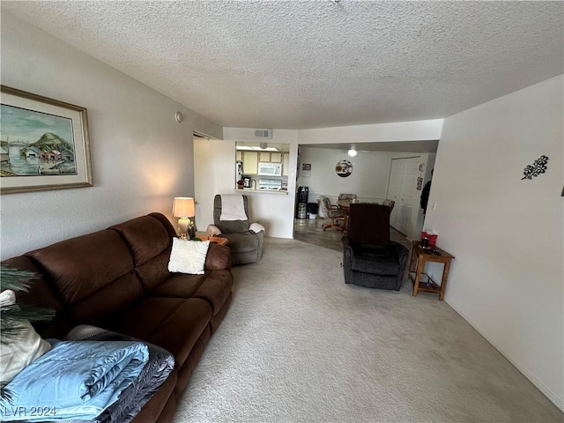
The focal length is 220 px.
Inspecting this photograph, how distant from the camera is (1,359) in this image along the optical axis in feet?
2.63

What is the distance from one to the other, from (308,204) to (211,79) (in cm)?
537

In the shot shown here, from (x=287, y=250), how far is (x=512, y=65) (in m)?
3.57

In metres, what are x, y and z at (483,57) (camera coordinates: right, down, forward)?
(1.40, -1.07, 1.51)

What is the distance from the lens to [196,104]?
119 inches

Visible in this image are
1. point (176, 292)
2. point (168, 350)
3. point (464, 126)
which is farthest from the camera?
point (464, 126)

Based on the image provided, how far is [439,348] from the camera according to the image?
1.97m

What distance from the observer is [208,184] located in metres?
4.91

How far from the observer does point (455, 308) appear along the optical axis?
2568 mm

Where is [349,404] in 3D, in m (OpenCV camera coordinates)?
(0.45, 1.30, 1.45)

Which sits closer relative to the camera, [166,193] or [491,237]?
[491,237]

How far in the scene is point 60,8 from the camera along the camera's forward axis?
1.22m

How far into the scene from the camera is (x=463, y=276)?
2.48 meters

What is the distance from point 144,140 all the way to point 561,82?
375cm

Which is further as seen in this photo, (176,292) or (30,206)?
(176,292)

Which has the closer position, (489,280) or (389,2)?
(389,2)

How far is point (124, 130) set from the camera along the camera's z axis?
2.13m

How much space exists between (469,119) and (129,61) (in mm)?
3595

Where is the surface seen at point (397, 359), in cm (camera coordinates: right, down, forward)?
(97, 125, 182)

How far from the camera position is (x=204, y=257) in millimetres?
2281

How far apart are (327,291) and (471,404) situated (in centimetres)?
155

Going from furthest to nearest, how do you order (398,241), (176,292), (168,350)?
(398,241) → (176,292) → (168,350)

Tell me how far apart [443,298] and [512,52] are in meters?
2.59
